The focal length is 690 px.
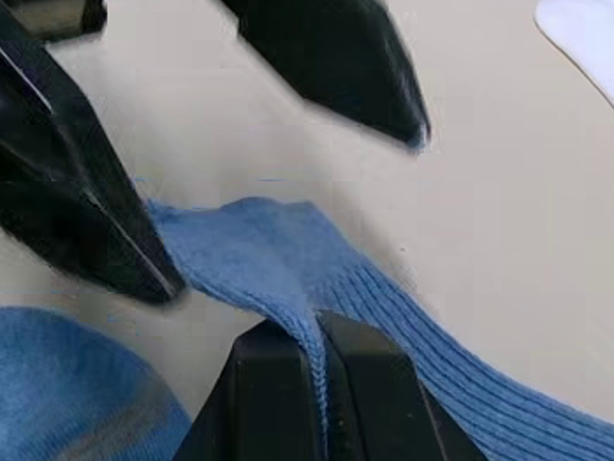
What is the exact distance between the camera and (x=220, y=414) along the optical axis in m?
0.071

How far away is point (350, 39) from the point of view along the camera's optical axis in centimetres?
14.5

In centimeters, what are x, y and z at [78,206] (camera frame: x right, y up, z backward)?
(-3.0, 0.3, -8.9)

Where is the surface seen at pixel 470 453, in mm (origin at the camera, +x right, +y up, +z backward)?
(16, -22, -68)

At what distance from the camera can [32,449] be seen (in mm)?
137

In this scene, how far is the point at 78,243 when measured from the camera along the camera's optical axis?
3.72 inches

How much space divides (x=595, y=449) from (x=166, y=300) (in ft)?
0.323

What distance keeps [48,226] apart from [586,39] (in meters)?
0.269

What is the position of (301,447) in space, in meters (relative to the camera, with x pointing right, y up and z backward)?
(-0.001, -0.020, -0.064)

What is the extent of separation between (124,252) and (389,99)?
2.88 inches

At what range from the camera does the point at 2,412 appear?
0.140 m

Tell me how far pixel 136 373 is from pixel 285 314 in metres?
0.082

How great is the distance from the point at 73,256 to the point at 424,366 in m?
0.087

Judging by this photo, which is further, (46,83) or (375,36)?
(375,36)

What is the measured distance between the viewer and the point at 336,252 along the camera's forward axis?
0.182 m

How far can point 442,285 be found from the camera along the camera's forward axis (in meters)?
0.190

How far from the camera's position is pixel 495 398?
0.150 m

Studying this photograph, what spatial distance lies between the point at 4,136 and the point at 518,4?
0.973 ft

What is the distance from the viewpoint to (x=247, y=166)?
8.68 inches
